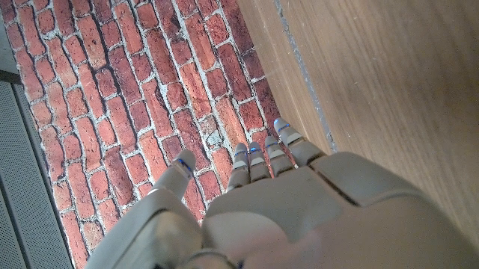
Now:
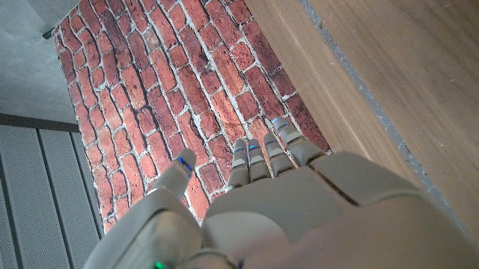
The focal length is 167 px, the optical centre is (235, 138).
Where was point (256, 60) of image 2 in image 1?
[230, 37]
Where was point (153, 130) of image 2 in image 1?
[114, 94]
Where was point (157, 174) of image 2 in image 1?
[117, 141]
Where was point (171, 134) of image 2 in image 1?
[134, 101]
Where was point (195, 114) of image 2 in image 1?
[162, 84]
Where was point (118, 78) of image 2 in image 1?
[73, 27]
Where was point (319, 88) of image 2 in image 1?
[280, 76]
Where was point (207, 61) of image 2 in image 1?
[179, 28]
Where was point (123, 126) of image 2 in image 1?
[79, 85]
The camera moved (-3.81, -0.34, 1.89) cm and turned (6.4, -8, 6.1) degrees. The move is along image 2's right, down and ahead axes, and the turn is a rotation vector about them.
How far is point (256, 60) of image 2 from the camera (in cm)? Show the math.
In image 1: (230, 37)
Lens distortion: small, but non-square pixels can throw off triangulation
Depth by eye: about 56.1 cm
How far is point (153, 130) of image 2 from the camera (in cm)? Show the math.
In image 1: (114, 94)
Lens distortion: small
With the camera's turn undone = (114, 94) rotated by (-6.4, 8, -6.1) degrees = (146, 127)
Parallax in x = 146 - 153 = -7 px, too small to triangulate
Depth by eye: about 61.5 cm
